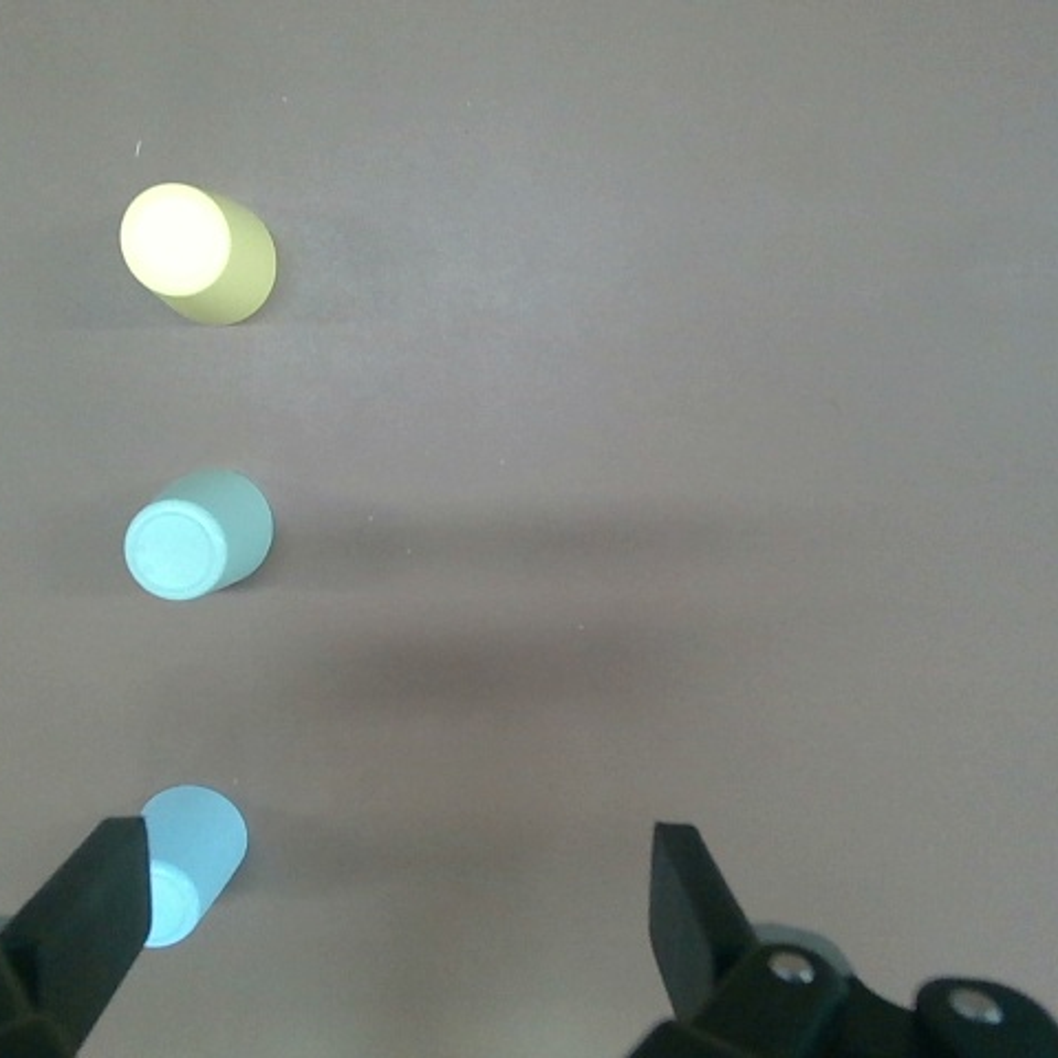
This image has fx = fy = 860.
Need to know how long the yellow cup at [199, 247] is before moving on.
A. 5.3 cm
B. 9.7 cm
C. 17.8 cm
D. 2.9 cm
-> B. 9.7 cm
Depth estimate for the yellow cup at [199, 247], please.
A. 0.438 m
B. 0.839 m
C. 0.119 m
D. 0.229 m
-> A. 0.438 m
